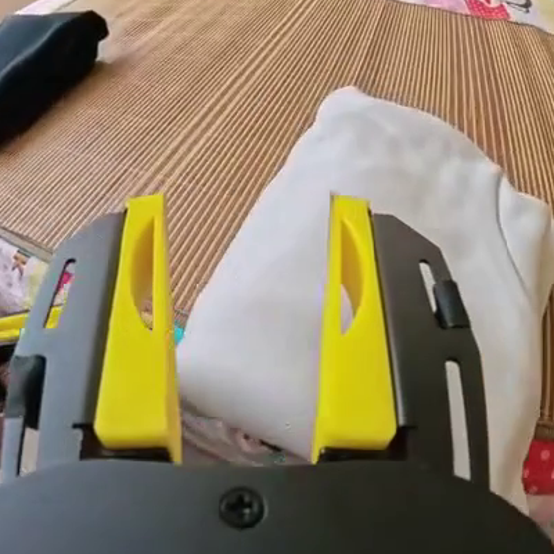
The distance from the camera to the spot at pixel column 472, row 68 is 22.8 in.
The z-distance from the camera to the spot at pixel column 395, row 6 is 28.8 in.
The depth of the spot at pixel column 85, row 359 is 2.8 in.
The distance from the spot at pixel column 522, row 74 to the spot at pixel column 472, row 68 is 4.0 in.
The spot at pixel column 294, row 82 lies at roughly 21.8 in from the camera.
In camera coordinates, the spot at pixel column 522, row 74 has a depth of 22.2 in.
